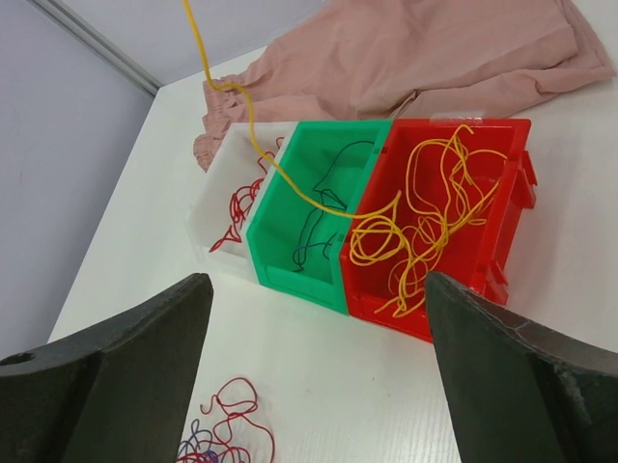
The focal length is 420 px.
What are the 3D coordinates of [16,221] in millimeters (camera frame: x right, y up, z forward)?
(-513, 18, 740)

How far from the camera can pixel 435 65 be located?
46.4cm

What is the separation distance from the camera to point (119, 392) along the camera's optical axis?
83 millimetres

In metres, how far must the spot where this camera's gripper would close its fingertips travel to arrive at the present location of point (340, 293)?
0.226

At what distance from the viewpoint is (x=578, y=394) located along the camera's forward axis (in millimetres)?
60

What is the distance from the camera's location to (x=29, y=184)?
0.759m

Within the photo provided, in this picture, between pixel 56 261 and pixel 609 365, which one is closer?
pixel 609 365

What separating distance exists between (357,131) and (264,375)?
27.1cm

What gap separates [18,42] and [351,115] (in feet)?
2.156

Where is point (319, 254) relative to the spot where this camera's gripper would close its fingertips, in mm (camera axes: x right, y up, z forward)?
(9, -8, 314)

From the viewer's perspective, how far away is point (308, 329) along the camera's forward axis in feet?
1.426

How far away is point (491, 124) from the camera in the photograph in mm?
323

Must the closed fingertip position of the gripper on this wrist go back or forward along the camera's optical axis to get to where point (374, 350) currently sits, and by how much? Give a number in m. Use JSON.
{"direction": "forward", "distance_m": 0.233}

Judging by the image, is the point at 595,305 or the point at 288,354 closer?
the point at 595,305

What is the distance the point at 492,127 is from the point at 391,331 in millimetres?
196

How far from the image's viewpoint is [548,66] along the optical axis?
393 mm

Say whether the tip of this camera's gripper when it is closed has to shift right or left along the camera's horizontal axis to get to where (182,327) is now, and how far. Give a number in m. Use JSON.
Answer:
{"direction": "left", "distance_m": 0.038}

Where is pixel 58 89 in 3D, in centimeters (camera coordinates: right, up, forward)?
(-47.9, 27.2, 80.5)

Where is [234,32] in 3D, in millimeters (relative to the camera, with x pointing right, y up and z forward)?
(-134, 358, 751)

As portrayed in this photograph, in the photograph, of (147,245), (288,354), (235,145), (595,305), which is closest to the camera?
(595,305)

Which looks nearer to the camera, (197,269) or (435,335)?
(435,335)

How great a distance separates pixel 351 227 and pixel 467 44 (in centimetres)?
26.3

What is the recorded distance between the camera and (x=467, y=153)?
35.0 centimetres

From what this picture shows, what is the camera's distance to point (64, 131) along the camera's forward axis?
0.809m

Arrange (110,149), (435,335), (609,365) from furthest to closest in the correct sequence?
(110,149) > (435,335) > (609,365)

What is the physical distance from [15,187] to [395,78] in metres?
0.674

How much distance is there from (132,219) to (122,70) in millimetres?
369
